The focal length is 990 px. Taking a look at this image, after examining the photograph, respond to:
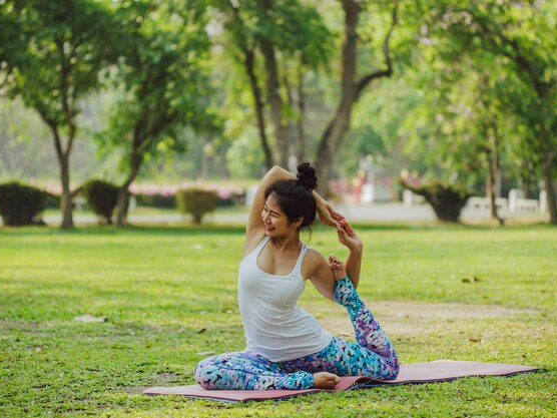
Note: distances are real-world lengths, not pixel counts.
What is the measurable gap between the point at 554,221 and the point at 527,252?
34.0 feet

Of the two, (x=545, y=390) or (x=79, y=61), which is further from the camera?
(x=79, y=61)

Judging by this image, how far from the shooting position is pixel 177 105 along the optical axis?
83.4 ft

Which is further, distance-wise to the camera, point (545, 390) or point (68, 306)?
point (68, 306)

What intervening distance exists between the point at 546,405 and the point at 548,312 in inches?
175

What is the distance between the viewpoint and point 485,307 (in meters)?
10.1

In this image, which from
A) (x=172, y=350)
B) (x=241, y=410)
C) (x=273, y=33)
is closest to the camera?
(x=241, y=410)

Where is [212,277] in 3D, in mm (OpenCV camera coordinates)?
(-891, 925, 13410)

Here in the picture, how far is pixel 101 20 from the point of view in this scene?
24.8 m

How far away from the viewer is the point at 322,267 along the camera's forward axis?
238 inches

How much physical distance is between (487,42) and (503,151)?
6693mm

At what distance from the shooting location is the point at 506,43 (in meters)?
26.2

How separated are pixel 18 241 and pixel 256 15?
8.48m

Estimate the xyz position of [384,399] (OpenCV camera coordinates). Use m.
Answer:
(0.59, 1.06, 5.52)

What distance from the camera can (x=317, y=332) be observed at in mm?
5982

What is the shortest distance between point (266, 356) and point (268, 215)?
0.87m

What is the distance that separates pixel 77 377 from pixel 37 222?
22.1 m

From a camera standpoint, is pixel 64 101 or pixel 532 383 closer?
pixel 532 383

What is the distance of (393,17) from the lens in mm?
26031

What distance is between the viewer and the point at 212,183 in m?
54.0

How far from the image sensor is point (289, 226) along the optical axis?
584cm

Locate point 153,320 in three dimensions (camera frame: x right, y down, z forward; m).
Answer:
(-1.18, 1.05, 9.31)

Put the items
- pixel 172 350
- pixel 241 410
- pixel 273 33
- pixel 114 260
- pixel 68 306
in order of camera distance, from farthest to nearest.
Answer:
1. pixel 273 33
2. pixel 114 260
3. pixel 68 306
4. pixel 172 350
5. pixel 241 410
